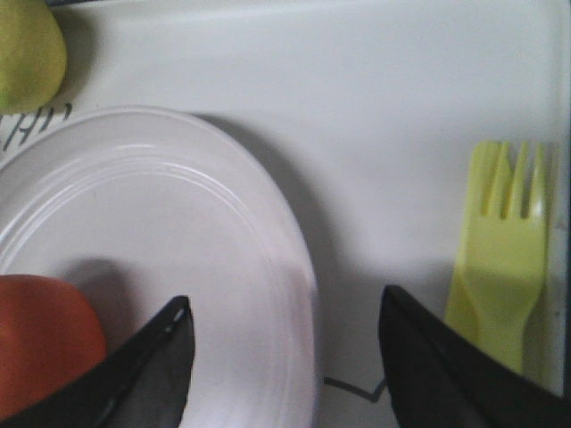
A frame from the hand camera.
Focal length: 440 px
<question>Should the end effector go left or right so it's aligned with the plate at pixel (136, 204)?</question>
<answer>left</answer>
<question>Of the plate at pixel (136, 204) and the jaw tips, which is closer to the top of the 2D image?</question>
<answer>the plate at pixel (136, 204)</answer>
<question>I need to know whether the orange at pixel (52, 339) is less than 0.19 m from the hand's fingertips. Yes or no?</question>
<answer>yes</answer>
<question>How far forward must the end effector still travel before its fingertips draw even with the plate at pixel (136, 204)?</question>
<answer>0.10 m</answer>
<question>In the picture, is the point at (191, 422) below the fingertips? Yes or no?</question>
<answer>yes</answer>
